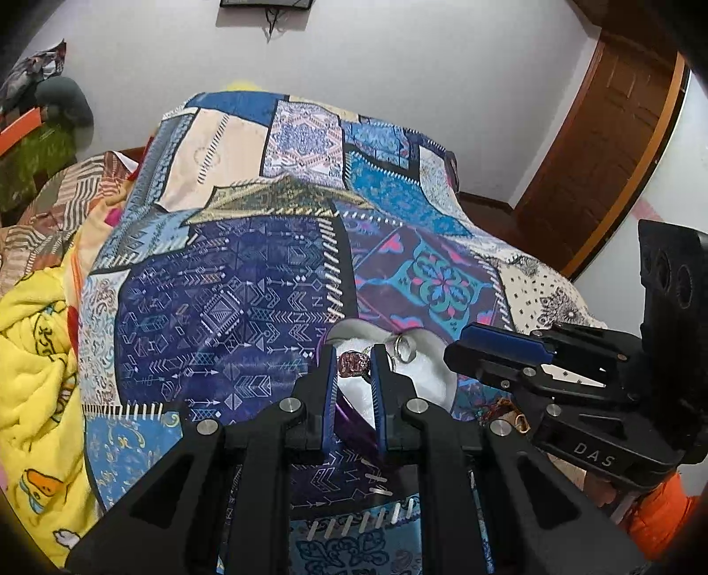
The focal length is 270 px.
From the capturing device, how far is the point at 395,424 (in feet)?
0.242

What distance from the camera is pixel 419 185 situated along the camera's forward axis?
65.6 centimetres

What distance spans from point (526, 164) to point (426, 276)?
2.194 metres

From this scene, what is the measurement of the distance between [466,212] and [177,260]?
1.935m

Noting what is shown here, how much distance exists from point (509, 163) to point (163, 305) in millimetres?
2252

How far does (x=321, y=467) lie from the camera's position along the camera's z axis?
13.5 cm

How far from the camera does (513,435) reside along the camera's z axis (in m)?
0.060

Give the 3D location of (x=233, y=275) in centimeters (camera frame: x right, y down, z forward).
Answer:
(-9.4, -0.7, 19.6)

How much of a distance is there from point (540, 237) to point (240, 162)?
2048 mm

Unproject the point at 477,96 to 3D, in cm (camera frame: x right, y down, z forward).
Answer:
(74.3, -114.8, 123.8)

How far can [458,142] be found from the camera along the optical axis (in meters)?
1.502

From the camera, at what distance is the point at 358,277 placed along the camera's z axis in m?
0.240

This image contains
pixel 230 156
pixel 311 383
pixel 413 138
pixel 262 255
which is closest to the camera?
pixel 311 383

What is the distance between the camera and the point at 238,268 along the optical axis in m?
0.201

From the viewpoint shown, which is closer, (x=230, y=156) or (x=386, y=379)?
(x=386, y=379)

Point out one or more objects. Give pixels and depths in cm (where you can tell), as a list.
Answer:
- silver ring [404, 347]
- patchwork quilt [248, 288]: 19.4 cm
- reddish stone pendant [353, 363]: 13.0 cm
- wooden door [598, 146]
- box [425, 376]: 18.2 cm
- yellow blanket [40, 381]

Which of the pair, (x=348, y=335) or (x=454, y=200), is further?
(x=454, y=200)

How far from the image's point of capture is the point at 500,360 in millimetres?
117
